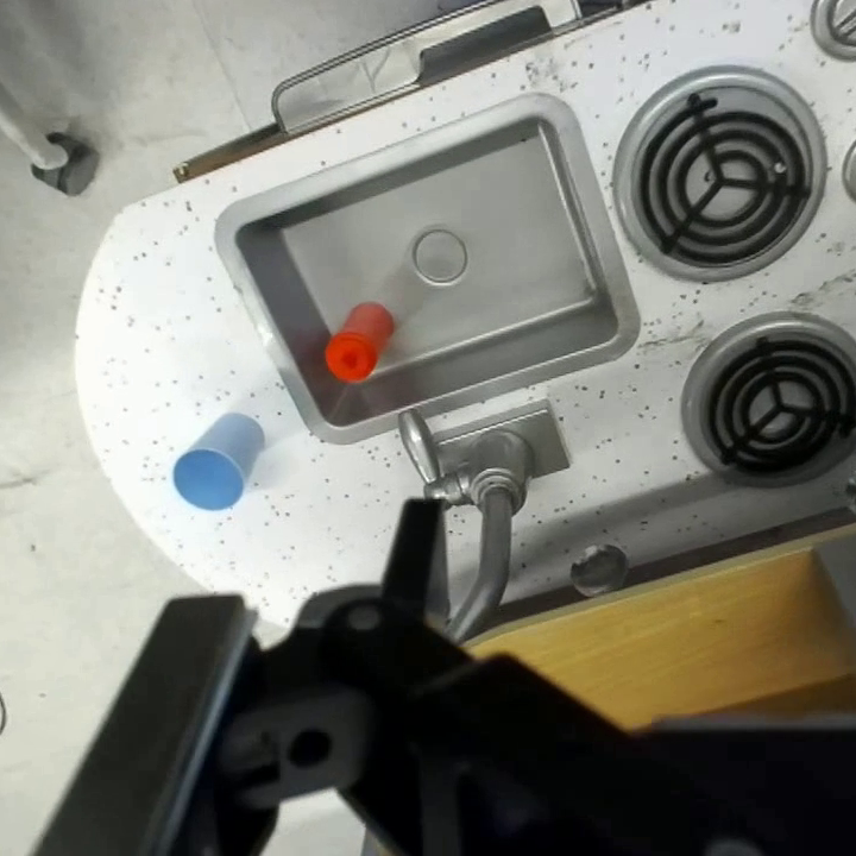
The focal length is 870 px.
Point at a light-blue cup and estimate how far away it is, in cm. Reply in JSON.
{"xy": [212, 467], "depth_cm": 55.6}
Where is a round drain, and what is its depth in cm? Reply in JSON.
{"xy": [439, 253], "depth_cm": 64.2}
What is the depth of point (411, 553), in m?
0.133
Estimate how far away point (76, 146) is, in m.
1.049
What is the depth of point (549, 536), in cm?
64.7
